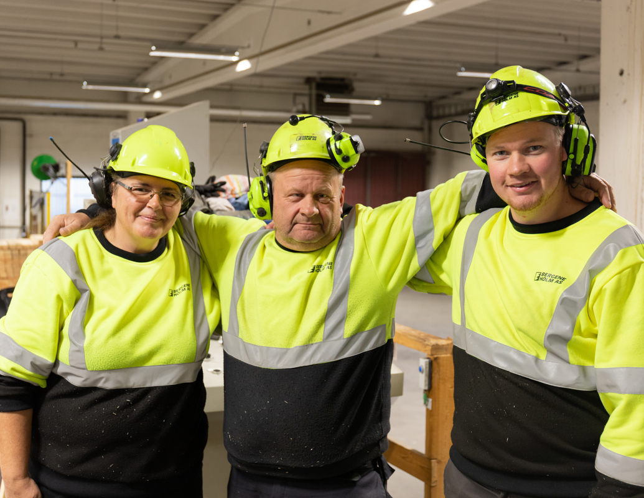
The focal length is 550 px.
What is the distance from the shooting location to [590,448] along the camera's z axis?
57.9 inches

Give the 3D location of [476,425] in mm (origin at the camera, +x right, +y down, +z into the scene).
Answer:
(459, 522, 1635)

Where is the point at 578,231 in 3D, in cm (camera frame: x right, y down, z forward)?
(69, -5, 149)

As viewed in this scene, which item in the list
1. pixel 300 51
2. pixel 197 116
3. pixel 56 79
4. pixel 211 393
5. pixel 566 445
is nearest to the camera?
pixel 566 445

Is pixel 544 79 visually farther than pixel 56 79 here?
No

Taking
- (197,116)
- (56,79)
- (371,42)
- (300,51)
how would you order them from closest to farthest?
1. (197,116)
2. (300,51)
3. (371,42)
4. (56,79)

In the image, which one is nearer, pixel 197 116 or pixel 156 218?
pixel 156 218

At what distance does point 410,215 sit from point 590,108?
1287cm

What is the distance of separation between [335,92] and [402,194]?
4800 mm

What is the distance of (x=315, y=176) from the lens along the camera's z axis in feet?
6.19

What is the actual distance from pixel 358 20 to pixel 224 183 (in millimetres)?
4305

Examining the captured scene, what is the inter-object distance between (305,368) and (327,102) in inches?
468

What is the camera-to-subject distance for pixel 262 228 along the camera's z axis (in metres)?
2.12

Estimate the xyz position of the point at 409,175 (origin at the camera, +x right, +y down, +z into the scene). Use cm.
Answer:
(268, -227, 1698)

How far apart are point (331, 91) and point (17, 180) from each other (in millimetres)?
8113

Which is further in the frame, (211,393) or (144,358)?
(211,393)

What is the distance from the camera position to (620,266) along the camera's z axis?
4.49 ft

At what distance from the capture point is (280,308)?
1830 millimetres

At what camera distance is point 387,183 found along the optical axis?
1672 centimetres

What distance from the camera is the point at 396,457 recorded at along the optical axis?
2.77 meters

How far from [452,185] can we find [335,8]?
235 inches

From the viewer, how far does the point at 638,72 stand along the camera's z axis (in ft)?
12.3

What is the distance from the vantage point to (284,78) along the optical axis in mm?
13492
